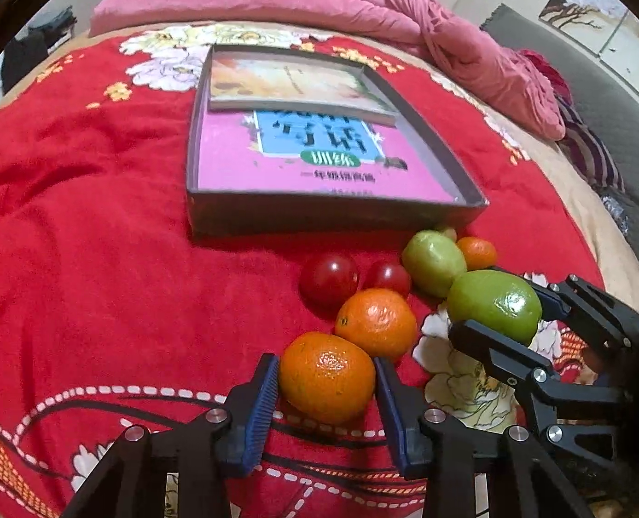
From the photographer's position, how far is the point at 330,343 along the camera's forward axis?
11.0cm

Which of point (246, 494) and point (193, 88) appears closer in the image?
point (246, 494)

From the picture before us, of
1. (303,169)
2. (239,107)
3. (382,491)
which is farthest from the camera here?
(239,107)

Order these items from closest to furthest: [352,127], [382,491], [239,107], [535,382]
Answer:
1. [535,382]
2. [382,491]
3. [239,107]
4. [352,127]

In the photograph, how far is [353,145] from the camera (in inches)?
9.65

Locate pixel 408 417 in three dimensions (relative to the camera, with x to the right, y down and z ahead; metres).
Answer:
(0.027, 0.048, 0.074)

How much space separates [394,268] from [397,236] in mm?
42

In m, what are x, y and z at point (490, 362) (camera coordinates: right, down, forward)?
(0.077, 0.045, 0.104)

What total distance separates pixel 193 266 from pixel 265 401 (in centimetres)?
8.5

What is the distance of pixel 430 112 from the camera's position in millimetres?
353

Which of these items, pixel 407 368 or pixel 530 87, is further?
pixel 530 87

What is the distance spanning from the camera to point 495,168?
12.77 inches

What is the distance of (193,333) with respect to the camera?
12.5cm

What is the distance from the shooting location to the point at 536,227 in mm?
283

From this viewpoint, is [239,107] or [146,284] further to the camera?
[239,107]

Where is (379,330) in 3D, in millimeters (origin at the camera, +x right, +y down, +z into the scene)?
(29, 35, 133)

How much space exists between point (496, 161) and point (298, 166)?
308mm

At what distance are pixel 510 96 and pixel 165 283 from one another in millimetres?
884

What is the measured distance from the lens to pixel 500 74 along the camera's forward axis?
0.510 m

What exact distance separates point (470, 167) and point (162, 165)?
0.328m

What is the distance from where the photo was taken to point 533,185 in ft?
1.120

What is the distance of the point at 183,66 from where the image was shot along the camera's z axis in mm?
268

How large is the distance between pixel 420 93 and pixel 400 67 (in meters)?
0.101
